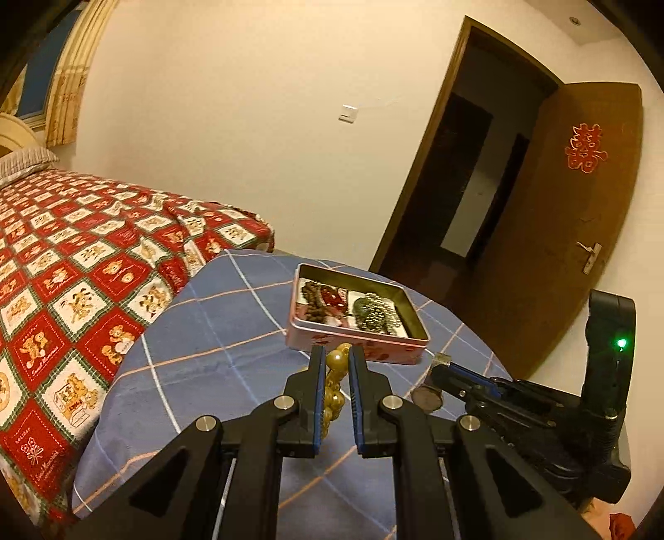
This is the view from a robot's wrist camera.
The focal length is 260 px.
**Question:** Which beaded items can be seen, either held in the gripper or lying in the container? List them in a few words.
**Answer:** gold beads, grey-green beads, dark brown beads

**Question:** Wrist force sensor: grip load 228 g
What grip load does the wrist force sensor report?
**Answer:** The wrist force sensor reports a grip load of 228 g.

**Question:** Which one is farther, camera-wise: the spot at pixel (515, 174) or the spot at pixel (525, 414)?
**Answer:** the spot at pixel (515, 174)

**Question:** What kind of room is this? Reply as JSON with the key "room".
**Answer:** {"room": "bedroom"}

**Question:** is the camera less than 19 cm away from the spot at pixel (433, 349)
Return a boolean.
**Answer:** false

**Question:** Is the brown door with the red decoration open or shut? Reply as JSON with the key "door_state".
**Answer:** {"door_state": "open"}

**Question:** Camera-to-spot at pixel (379, 160) range?
**Answer:** 131 cm

**Question:** Check the photo: how much farther is the spot at pixel (430, 209) than the open pink tin at (387, 350)?
**Answer:** 260 cm

